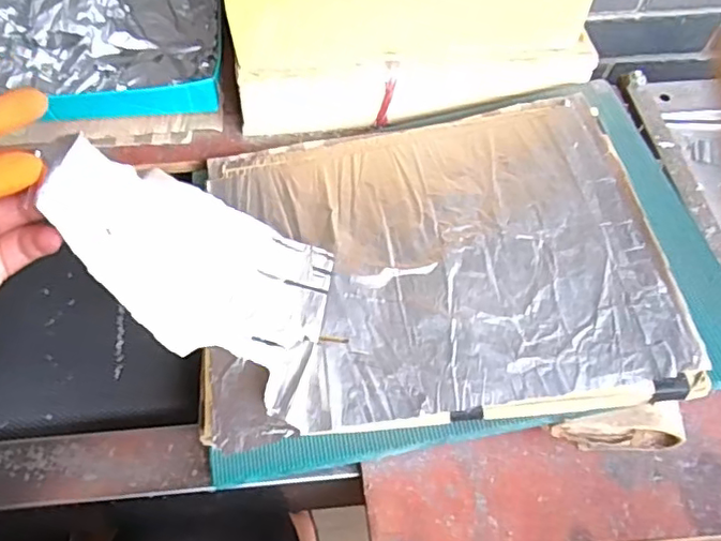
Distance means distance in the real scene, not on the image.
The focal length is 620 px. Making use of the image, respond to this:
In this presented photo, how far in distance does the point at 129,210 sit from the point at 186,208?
0.037 meters

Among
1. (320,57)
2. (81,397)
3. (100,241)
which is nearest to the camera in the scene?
(100,241)

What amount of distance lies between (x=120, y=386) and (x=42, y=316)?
0.079 meters

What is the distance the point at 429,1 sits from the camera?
433 mm

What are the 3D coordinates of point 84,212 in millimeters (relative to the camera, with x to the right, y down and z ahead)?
(-129, -27, 282)

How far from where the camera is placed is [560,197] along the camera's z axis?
40.5cm

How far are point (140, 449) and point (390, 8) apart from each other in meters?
0.334

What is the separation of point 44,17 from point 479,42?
337 mm

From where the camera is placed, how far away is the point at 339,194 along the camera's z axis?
424 mm

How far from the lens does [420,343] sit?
0.360 m

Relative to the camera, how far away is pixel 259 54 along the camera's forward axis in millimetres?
431

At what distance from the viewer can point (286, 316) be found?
14.27 inches

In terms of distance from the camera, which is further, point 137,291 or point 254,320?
point 254,320

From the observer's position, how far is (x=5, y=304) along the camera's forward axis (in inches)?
16.48

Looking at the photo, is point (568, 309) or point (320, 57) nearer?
point (568, 309)

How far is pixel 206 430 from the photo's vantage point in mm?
346

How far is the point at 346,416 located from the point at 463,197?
162 millimetres

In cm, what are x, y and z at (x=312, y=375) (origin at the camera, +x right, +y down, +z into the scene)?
(-2.8, 6.0, 35.5)

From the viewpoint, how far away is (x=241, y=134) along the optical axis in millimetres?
489

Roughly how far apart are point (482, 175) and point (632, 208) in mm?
93

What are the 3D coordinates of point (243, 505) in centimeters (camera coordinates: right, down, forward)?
(-8.8, 17.6, 45.7)

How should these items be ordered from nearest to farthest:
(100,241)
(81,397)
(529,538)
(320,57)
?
(100,241) → (529,538) → (81,397) → (320,57)

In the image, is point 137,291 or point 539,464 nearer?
point 137,291
